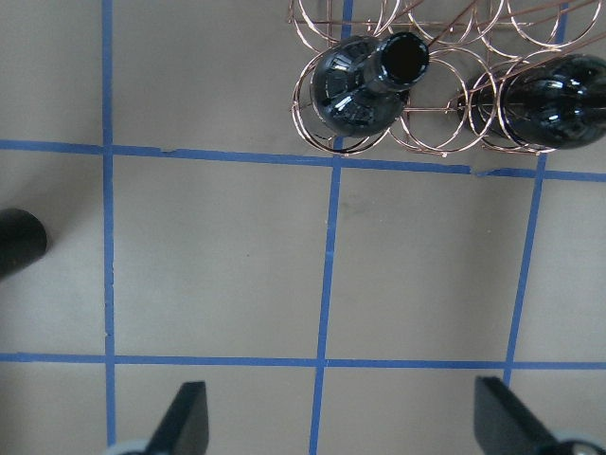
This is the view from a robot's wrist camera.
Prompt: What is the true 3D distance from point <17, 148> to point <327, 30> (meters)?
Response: 0.345

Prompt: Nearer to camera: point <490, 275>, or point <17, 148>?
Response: point <17, 148>

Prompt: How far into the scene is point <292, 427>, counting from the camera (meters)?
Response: 0.540

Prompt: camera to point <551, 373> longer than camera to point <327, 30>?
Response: Yes

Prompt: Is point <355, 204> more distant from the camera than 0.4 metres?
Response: Yes

